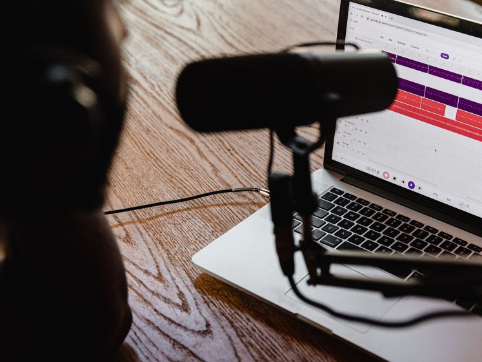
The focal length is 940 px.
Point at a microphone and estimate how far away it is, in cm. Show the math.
Pixel: (282, 89)
Endpoints: (177, 99), (395, 77)
Apparent span = √((395 - 177)² + (99 - 77)²) = 219 px
True span ≈ 16.2 cm
Distance from the camera = focal length · true span / apparent span = 940 · 16.2 / 219 = 69.5 cm
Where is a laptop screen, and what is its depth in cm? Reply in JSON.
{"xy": [478, 125], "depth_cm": 96.0}
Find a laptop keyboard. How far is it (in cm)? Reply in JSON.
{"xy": [386, 234], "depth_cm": 99.1}
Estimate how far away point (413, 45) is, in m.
0.987
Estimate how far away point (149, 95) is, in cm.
127.6
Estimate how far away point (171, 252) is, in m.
0.972
